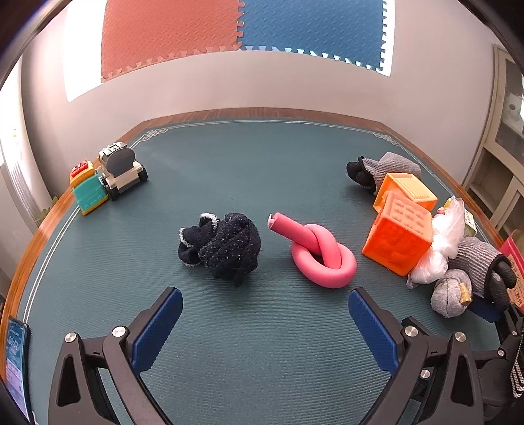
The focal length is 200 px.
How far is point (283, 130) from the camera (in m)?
0.424
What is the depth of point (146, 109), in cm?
56.4
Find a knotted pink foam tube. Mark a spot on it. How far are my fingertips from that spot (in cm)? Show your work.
Where the fingertips would meet: at (264, 282), depth ~ 13.1 cm
Knotted pink foam tube: at (310, 238), depth ~ 16.3 cm
Ahead = object depth - fingertip depth = 16.3 - 13.1 = 3.2 cm
Right of the fingertips ~ 3.8 cm
Down from the fingertips ~ -2.8 cm
Distance = sqrt(ahead**2 + right**2 + down**2) = sqrt(3.2**2 + 3.8**2 + (-2.8)**2) = 5.7 cm
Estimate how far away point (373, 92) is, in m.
0.579
